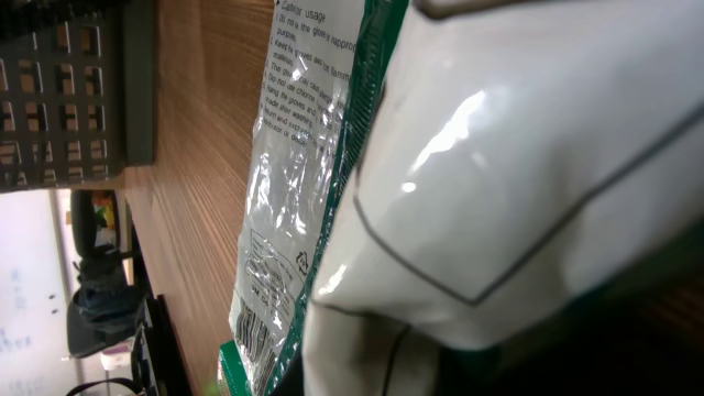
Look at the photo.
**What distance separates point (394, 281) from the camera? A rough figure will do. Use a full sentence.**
From where the picture was taken, point (394, 281) is about 7 cm away.

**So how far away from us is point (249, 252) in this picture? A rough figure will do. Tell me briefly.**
The distance from the camera to point (249, 252) is 16 cm.

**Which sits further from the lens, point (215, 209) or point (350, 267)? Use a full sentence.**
Of point (350, 267) and point (215, 209), the more distant from the viewpoint is point (215, 209).

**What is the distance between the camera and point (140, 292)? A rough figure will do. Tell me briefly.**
Judging by eye, point (140, 292) is 196 cm from the camera.

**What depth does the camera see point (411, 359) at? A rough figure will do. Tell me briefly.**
The z-distance from the camera to point (411, 359) is 7 cm.

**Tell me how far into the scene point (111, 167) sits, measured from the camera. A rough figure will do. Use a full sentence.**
In this image, the depth of point (111, 167) is roughly 38 cm.

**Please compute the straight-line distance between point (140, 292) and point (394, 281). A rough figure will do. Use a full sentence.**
In the real scene, point (140, 292) and point (394, 281) are separated by 228 cm, point to point.

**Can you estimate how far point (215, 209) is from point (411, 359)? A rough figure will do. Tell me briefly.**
The distance from point (411, 359) to point (215, 209) is 19 cm.

